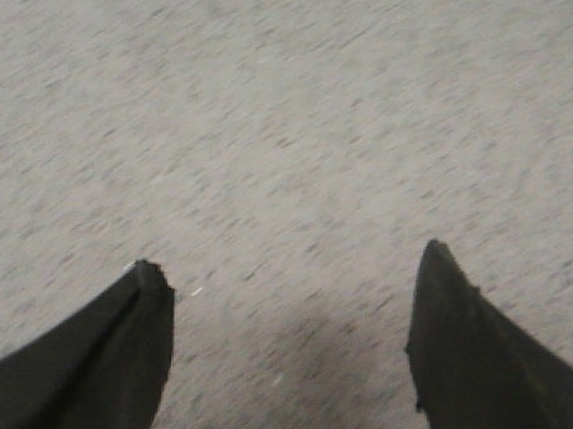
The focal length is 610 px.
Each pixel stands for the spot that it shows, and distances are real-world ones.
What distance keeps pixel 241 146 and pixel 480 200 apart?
105 millimetres

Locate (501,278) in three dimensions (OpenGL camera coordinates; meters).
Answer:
(0.085, -0.025, -0.241)

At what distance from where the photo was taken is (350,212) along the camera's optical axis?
254 millimetres

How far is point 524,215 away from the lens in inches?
9.83

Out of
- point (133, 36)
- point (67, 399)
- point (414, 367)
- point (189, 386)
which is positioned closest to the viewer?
point (67, 399)

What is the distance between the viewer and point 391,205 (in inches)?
9.99

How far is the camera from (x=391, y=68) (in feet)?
0.91

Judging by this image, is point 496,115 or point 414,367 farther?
point 496,115

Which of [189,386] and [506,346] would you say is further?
[189,386]

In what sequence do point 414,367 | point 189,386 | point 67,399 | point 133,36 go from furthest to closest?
point 133,36
point 189,386
point 414,367
point 67,399

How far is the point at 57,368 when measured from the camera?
0.08 m

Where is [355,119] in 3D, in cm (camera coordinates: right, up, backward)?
(3.1, 4.2, -26.9)

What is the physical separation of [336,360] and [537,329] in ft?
0.25

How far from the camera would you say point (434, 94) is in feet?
0.89

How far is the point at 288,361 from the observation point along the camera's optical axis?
0.23 meters

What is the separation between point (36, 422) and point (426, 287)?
73 millimetres

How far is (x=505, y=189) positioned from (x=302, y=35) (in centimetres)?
11.8

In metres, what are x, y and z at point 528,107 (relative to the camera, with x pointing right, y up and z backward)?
(0.108, 0.048, -0.268)

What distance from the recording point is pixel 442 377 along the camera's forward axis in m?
0.11

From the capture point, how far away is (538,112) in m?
0.27

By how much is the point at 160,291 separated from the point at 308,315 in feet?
0.45

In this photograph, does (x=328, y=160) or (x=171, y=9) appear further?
(x=171, y=9)

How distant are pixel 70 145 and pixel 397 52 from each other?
15.5 centimetres
